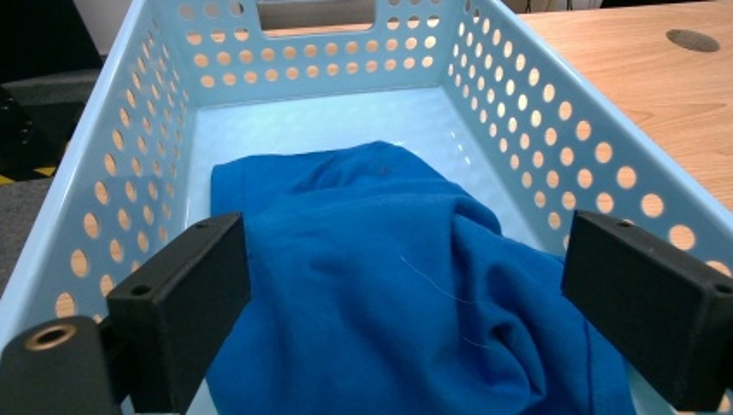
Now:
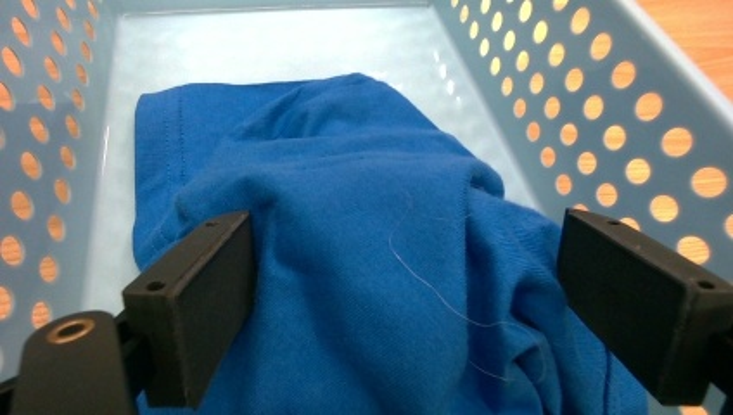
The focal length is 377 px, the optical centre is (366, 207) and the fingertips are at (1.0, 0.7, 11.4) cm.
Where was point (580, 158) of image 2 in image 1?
[563, 197]
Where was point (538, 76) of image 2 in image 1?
[525, 136]
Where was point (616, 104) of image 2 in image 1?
[582, 153]
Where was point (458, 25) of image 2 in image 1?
[462, 100]
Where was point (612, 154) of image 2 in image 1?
[585, 191]
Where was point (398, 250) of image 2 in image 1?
[404, 255]
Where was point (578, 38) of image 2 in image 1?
[549, 105]
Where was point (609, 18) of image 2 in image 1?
[567, 90]
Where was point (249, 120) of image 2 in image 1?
[297, 179]
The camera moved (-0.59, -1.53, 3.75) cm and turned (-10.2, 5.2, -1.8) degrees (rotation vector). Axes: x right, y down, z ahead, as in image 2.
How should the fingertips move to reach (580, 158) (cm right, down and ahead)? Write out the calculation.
Match in image 1: (563, 197)
Lens distortion: small
Without the rotation = (563, 197) rotated by (10.2, -5.2, 1.8) degrees = (526, 136)
Disparity in x = 526 - 580 = -54 px
Pixels from centre = 526 - 366 = 160 px
Depth = (focal length * move right - pixels from centre * move ahead) / disparity = (377 * (-0.59) - 160 * 3.75) / (-54) = (-222.43 - 600) / (-54) = -822.43 / (-54) = 15.2 cm
Right of the camera = (x - centre x) * depth / focal length = (580 - 366) * 15.2 / 377 = 8.6 cm
Down from the camera = (y - centre y) * depth / focal length = (158 - 207) * 15.2 / 377 = -2.0 cm
From the fingertips = (right, down, depth) - fingertips = (8.6, -2.0, 15.2) - (1.0, 0.7, 11.4) = (7.6, -2.7, 3.8) cm
Would closing now pinch that exact spot? no
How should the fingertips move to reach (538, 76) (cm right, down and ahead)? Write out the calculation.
Match in image 1: (525, 136)
Lens distortion: small
Without the rotation = (525, 136) rotated by (10.2, -5.2, 1.8) degrees = (496, 72)
Disparity in x = 496 - 538 = -42 px
Pixels from centre = 496 - 366 = 130 px
Depth = (focal length * move right - pixels from centre * move ahead) / disparity = (377 * (-0.59) - 130 * 3.75) / (-42) = (-222.43 - 487.5) / (-42) = -709.93 / (-42) = 16.9 cm
Right of the camera = (x - centre x) * depth / focal length = (538 - 366) * 16.9 / 377 = 7.7 cm
Down from the camera = (y - centre y) * depth / focal length = (76 - 207) * 16.9 / 377 = -5.9 cm
From the fingertips = (right, down, depth) - fingertips = (7.7, -5.9, 16.9) - (1.0, 0.7, 11.4) = (6.7, -6.6, 5.5) cm
Would closing now pinch that exact spot? no
